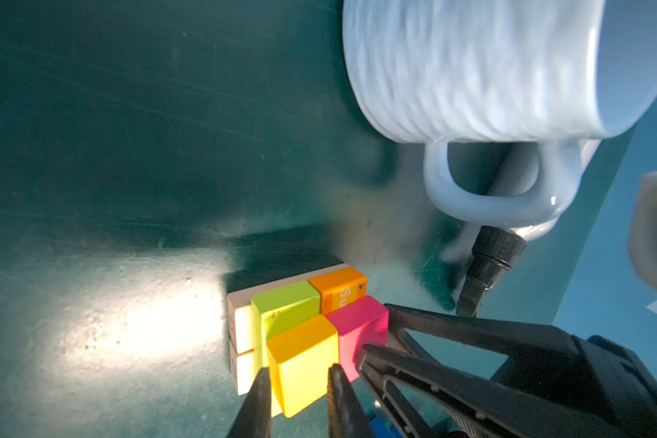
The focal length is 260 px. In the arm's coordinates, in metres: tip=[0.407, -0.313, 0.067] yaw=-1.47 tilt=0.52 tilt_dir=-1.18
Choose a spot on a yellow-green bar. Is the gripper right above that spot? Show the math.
Yellow-green bar: pixel (283, 300)
Where the gripper would land: (266, 332)
Gap right in the picture ~ 0.011 m
Gap up in the picture ~ 0.009 m
Picture right, in the arm's axes = (cos(yaw), sin(yaw)) = (cos(-1.47), sin(-1.47)) = (0.101, -0.995)
Picture up, in the arm's axes = (-sin(yaw), cos(yaw)) = (0.995, 0.101)
Move = gap right * picture right + gap up * picture up = 0.011 * (0.101, -0.995) + 0.009 * (0.995, 0.101) = (0.010, -0.010) m
Target = tip + move = (0.407, -0.313) + (0.010, -0.010) = (0.417, -0.323) m
Length of the move = sqrt(0.010**2 + (-0.010)**2) = 0.014 m
Lined up (within 0.02 m)? 0.014 < 0.02, so yes
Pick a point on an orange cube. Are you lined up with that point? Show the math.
Orange cube: pixel (339, 289)
Where the gripper would land: (266, 332)
Gap right in the picture ~ 0.040 m
Gap up in the picture ~ 0.008 m
Picture right, in the arm's axes = (cos(yaw), sin(yaw)) = (cos(-1.47), sin(-1.47)) = (0.101, -0.995)
Picture up, in the arm's axes = (-sin(yaw), cos(yaw)) = (0.995, 0.101)
Move = gap right * picture right + gap up * picture up = 0.040 * (0.101, -0.995) + 0.008 * (0.995, 0.101) = (0.012, -0.039) m
Target = tip + move = (0.407, -0.313) + (0.012, -0.039) = (0.419, -0.352) m
Length of the move = sqrt(0.012**2 + (-0.039)**2) = 0.041 m
Lined up (within 0.02 m)? 0.041 >= 0.02, so no
